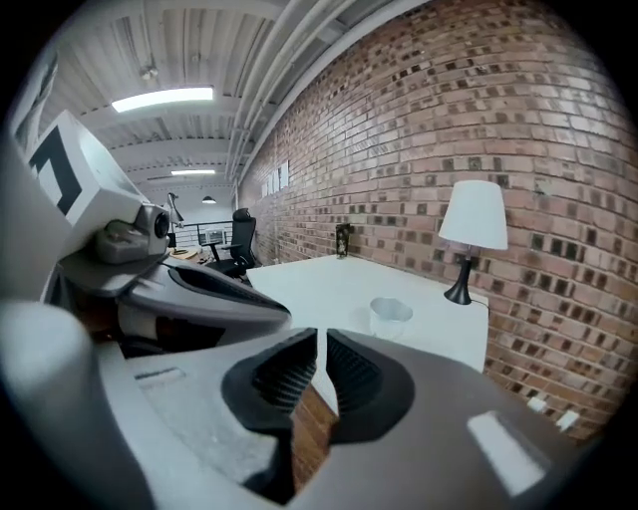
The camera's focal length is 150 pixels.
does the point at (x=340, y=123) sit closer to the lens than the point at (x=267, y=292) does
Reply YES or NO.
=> NO.
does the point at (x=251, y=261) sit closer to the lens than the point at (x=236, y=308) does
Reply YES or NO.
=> NO.
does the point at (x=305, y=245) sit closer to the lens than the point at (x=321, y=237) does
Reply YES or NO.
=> NO.
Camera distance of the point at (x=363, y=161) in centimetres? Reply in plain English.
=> 76.0 cm, roughly.
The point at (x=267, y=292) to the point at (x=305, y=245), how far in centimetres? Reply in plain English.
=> Roughly 96.1 cm in a straight line.
